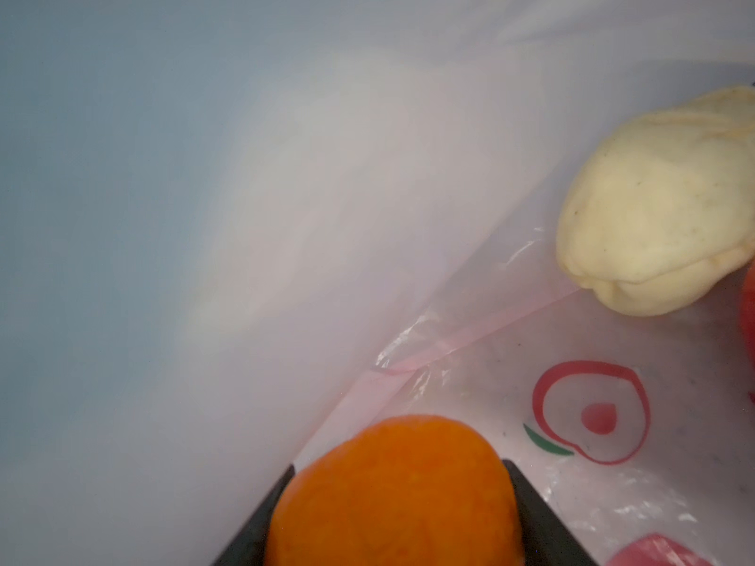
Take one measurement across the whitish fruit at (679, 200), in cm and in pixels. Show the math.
Physical span ≈ 6.4 cm
Edges: (622, 124), (733, 271)
Span in pixels = √((733 − 622)² + (271 − 124)²) = 184 px
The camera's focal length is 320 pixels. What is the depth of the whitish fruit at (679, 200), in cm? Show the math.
Depth = focal length × physical span ÷ span in pixels = 320 × 6.4 ÷ 184 = 11.1 cm
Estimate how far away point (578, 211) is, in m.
0.129
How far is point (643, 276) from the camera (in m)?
0.118
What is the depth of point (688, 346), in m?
0.142
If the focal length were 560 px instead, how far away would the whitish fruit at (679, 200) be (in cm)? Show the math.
Depth = focal length × physical span ÷ span in pixels = 560 × 6.4 ÷ 184 = 19.5 cm
